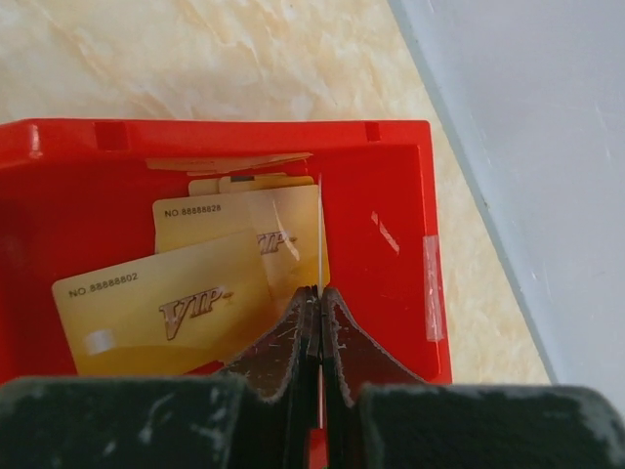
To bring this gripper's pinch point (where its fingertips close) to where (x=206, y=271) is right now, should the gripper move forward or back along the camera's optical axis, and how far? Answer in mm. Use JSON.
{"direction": "forward", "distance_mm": 42}

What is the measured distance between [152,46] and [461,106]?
21.6cm

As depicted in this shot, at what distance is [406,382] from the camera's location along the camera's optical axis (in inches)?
2.78

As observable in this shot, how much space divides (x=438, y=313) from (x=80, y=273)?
14.5 centimetres

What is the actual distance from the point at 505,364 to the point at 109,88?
362mm

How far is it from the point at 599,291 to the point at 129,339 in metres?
0.354

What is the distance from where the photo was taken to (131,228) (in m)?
0.177

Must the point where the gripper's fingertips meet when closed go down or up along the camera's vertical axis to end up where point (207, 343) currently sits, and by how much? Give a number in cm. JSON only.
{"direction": "down", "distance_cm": 2.8}

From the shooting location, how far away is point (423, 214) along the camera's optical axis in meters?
0.171

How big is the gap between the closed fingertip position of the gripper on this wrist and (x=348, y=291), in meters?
0.072

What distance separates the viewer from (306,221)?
21.9 cm

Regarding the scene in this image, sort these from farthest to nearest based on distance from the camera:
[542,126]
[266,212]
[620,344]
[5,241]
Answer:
[620,344], [542,126], [266,212], [5,241]

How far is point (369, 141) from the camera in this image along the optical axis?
15.4cm

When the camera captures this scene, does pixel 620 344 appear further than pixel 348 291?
Yes

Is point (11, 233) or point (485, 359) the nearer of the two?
point (11, 233)

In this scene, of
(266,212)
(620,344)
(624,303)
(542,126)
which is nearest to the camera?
(266,212)

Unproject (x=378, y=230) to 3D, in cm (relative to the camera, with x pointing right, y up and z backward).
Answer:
(3.0, 0.2, -19.1)

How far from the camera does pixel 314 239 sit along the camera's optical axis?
223mm

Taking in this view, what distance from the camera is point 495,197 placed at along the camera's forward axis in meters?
0.340

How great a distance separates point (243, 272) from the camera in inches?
7.92

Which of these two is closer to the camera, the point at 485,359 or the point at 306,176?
the point at 306,176

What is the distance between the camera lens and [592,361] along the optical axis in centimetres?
40.0

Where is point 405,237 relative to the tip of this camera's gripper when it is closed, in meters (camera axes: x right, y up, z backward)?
(0.037, 0.020, -0.030)

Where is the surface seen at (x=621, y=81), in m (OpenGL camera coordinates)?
(0.175, 0.087, -0.230)

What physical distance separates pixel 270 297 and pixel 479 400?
18.2 centimetres

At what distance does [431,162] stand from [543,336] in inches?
12.78

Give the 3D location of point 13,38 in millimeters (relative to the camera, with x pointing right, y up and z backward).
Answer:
(-109, 71, -157)
